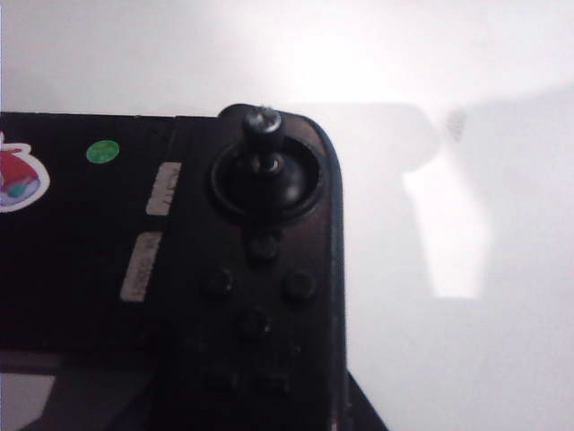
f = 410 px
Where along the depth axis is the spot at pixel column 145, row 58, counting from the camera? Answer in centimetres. Somewhere near 19.3cm.
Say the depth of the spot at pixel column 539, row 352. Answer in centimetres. I'd say 12.0cm.
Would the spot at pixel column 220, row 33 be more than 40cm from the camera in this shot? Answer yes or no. No.
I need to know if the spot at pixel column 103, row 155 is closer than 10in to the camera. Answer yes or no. Yes.
